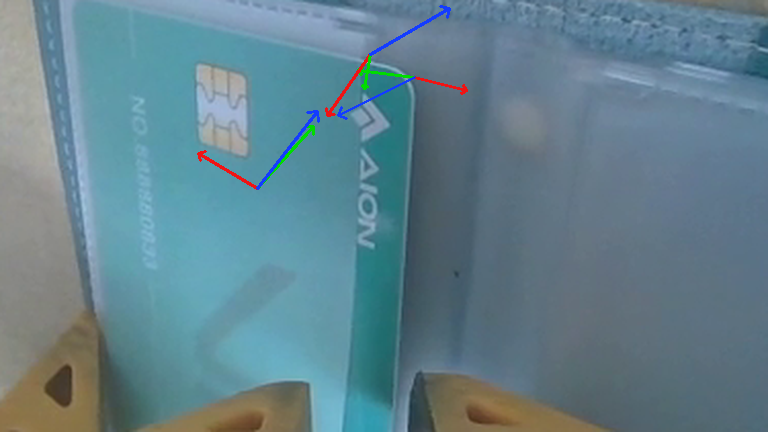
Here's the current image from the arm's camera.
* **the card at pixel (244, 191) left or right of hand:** left
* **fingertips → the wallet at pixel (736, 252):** 4.5 centimetres
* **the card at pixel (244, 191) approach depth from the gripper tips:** 2.1 centimetres
